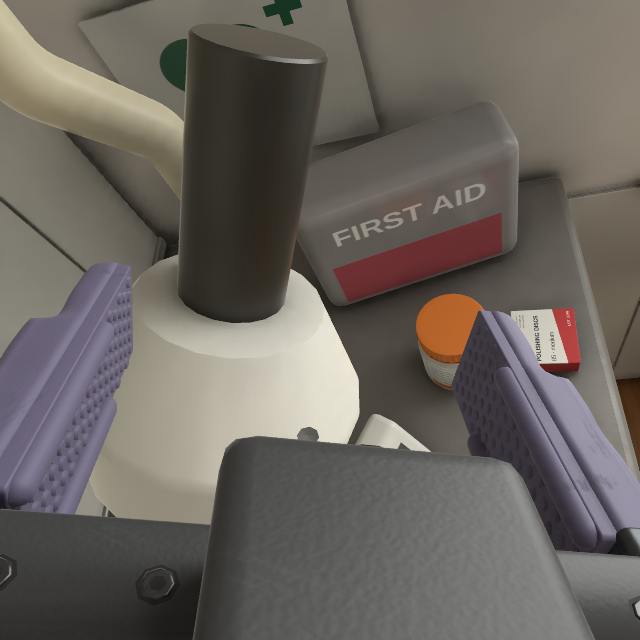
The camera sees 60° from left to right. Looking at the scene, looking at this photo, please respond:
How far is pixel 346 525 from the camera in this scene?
0.048 m

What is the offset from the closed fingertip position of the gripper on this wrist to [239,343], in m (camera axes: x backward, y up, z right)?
(-0.154, -0.010, -0.041)

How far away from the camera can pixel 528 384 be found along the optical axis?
12.8cm

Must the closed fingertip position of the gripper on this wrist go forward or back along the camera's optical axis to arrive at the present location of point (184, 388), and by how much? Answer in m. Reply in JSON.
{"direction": "forward", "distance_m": 0.146}

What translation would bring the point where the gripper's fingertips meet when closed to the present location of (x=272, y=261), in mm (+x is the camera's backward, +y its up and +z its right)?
(-149, 35, -22)

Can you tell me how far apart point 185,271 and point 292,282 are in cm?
8.1

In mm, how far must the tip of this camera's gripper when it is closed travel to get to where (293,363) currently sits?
166

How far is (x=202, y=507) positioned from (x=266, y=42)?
25.1 cm

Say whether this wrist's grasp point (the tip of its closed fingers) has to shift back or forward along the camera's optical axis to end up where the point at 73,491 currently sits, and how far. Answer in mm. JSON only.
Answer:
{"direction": "back", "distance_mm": 48}

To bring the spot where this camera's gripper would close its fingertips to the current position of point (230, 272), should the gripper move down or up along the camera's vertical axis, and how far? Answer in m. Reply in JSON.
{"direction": "up", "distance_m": 0.029}

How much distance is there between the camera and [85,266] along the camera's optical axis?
0.724 metres

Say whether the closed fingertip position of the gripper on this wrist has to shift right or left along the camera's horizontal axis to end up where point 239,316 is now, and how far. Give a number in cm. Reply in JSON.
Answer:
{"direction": "left", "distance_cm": 4.2}

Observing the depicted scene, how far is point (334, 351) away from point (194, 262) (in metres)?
0.108

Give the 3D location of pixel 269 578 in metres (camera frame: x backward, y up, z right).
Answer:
(-0.042, -0.020, -0.004)

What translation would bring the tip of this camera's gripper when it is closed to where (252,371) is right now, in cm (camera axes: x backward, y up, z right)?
(-15.1, -2.6, -3.3)

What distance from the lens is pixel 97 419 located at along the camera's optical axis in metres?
0.127

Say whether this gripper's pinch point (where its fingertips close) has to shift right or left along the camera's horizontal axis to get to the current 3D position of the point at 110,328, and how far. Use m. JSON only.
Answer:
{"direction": "left", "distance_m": 0.042}

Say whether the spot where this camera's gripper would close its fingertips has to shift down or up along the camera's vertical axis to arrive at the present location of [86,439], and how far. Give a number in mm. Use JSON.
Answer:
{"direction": "down", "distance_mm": 23}

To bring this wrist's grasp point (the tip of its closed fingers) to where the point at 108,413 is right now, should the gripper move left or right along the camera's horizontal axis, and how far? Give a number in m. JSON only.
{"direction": "left", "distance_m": 0.045}

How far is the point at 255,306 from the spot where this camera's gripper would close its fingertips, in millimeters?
166
